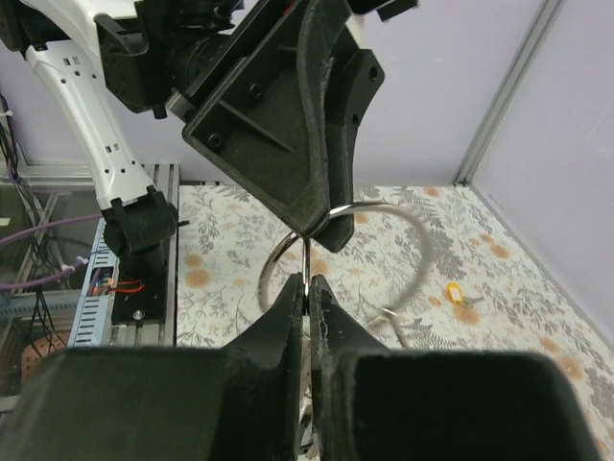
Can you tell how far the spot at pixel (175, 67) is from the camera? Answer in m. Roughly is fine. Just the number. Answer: 0.25
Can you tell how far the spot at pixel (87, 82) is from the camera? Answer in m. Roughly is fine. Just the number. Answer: 0.44
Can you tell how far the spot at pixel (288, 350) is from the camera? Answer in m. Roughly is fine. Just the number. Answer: 0.08
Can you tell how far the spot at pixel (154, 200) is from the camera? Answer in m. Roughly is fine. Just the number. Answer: 0.49
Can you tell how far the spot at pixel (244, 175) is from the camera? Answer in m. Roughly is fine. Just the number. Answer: 0.15
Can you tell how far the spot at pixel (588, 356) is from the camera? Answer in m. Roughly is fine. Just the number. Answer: 0.61
